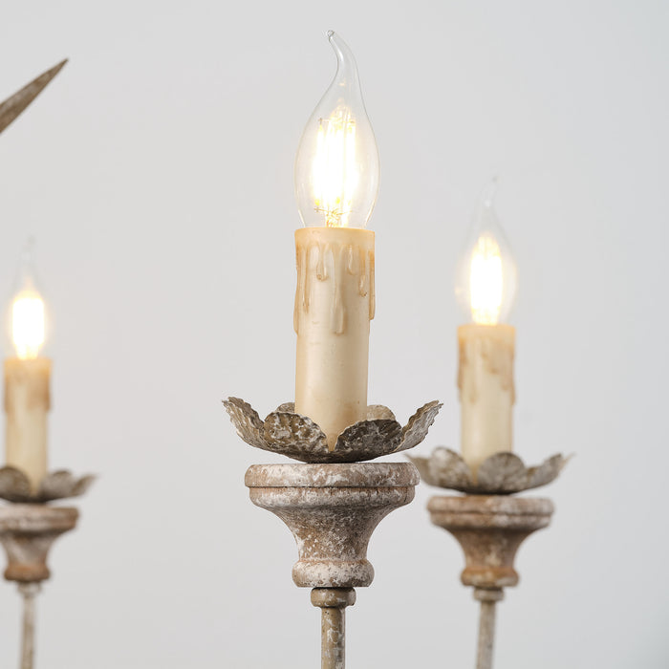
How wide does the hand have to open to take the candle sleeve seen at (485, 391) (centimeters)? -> about 3.4 centimeters
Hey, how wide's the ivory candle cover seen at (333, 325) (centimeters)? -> about 3.2 centimeters
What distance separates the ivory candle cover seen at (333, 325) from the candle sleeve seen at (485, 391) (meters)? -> about 0.347 meters
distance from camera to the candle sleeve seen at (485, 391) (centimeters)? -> about 107.8 centimeters
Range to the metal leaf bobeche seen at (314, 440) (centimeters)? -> about 71.8 centimeters
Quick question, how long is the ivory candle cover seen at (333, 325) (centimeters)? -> about 9.4 centimeters
